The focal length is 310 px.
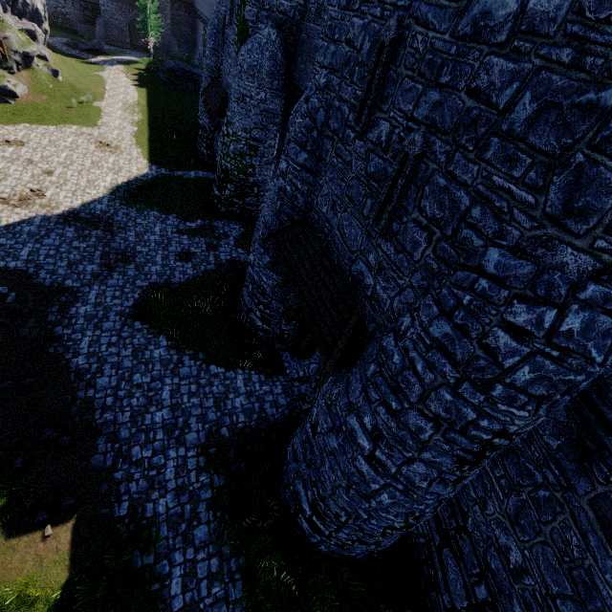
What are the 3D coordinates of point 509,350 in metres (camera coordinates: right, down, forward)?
(2.85, 0.62, 4.29)

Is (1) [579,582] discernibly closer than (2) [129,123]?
Yes

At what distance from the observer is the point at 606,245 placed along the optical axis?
11.6 feet

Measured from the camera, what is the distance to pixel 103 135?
81.0ft

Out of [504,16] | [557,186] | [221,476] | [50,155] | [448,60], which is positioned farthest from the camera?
[50,155]

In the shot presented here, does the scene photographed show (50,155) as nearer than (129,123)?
Yes

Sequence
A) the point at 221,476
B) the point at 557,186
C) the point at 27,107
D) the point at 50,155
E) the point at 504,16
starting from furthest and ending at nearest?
the point at 27,107
the point at 50,155
the point at 221,476
the point at 504,16
the point at 557,186

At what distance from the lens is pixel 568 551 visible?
18.7 ft

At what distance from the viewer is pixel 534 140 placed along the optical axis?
13.3 feet

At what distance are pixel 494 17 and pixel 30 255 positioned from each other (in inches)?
720

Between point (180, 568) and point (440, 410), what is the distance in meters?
8.30

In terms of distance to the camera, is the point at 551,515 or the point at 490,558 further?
the point at 490,558

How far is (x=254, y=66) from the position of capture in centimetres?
1659

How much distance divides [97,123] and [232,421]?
2885cm

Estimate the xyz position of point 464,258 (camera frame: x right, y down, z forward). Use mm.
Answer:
(2638, -789, 5102)

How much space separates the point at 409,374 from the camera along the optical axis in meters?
5.72

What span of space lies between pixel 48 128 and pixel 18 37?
10241 mm

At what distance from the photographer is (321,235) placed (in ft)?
31.7

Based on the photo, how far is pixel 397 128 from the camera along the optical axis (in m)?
6.32

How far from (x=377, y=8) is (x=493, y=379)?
26.0 ft

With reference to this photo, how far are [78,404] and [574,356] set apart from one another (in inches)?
521

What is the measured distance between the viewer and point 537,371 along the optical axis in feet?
13.6

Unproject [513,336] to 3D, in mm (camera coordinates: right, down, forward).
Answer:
(2902, 420, 4270)
